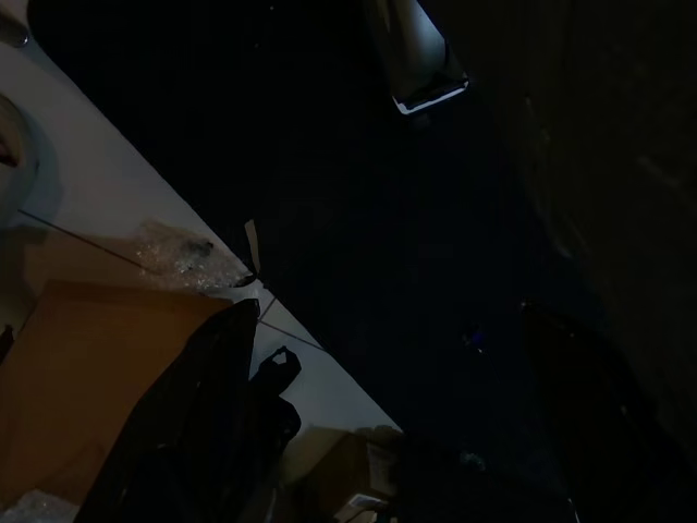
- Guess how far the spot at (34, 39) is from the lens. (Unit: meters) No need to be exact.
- 0.55 meters.
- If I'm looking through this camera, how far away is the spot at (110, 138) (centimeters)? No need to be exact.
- Roughly 62 centimeters.
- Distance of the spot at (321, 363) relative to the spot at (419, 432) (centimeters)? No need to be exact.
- It comes to 33 centimeters.
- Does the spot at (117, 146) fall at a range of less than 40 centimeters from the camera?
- No.
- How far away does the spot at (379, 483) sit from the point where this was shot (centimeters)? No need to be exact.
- The spot at (379, 483) sits about 89 centimeters away.
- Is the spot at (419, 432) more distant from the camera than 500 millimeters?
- Yes.
